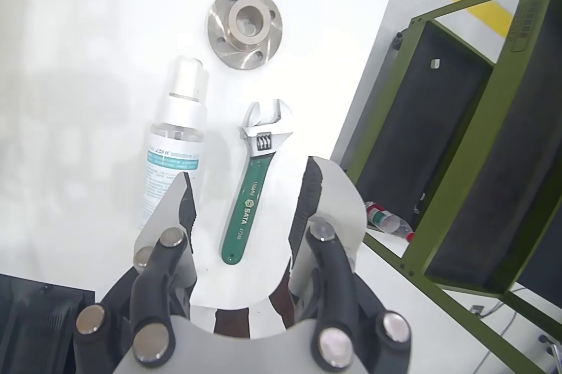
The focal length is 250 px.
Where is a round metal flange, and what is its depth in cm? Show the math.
Pixel: (245, 26)
Opposite edges: (207, 27), (282, 27)
Apparent span = 282 − 207 = 75 px
Physical span ≈ 5.7 cm
Distance = focal length × physical span / apparent span = 250 × 5.7 / 75 = 19.0 cm
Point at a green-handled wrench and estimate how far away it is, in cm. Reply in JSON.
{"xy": [263, 139], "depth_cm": 20.4}
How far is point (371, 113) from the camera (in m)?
0.78
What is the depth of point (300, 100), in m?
0.21
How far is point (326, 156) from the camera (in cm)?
22.5
